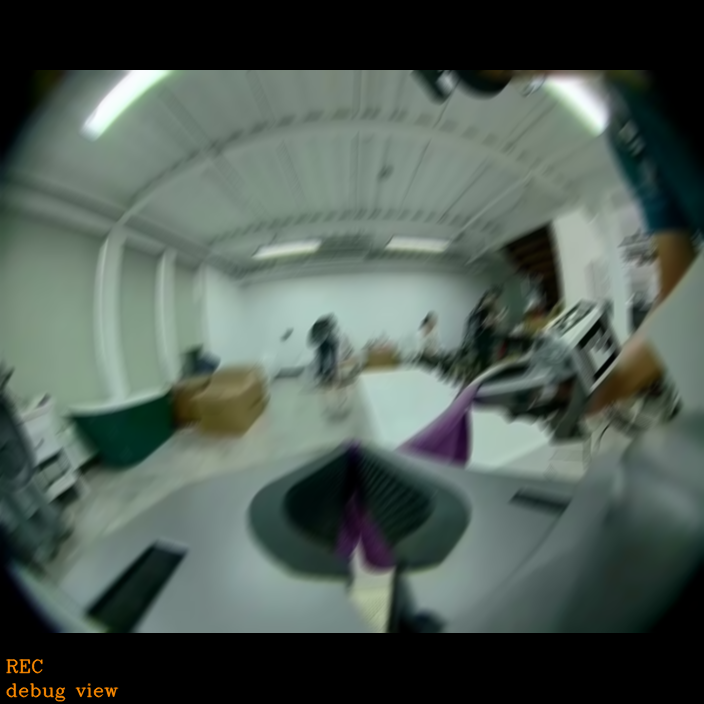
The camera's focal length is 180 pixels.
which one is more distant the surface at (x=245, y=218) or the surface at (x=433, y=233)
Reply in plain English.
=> It would be the surface at (x=433, y=233).
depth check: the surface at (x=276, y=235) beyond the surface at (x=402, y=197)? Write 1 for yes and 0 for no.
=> 1
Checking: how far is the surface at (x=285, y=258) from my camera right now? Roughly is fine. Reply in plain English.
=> About 4.1 m from the camera.
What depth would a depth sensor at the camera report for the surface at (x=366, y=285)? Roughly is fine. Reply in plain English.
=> The depth is 4.6 m.
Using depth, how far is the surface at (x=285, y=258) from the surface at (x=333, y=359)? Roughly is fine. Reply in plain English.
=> I'd say 2.9 m.
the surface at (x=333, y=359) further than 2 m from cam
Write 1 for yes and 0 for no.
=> 1
